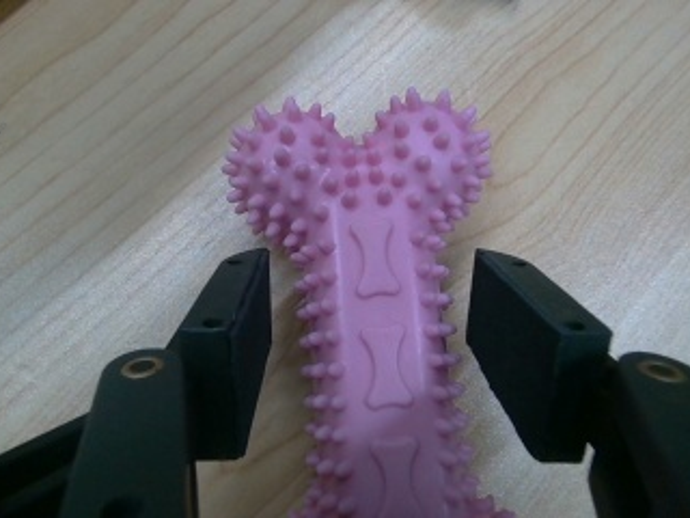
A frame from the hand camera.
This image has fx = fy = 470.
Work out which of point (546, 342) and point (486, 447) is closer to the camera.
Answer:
point (546, 342)
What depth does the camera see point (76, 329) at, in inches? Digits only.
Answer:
4.5
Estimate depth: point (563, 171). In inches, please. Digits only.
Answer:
5.0
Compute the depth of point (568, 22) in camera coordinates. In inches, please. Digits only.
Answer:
5.4
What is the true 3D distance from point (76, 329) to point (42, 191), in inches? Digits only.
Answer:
1.5
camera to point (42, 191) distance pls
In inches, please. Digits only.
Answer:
4.8
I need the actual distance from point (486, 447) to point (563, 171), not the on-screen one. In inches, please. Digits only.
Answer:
2.9
